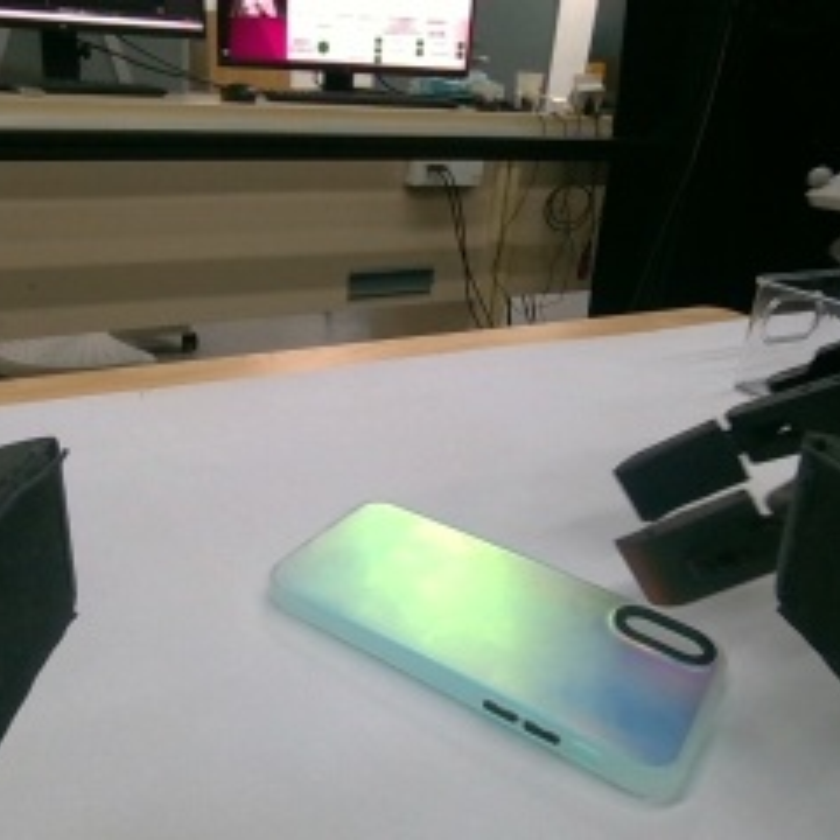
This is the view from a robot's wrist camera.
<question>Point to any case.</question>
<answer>[491, 631]</answer>
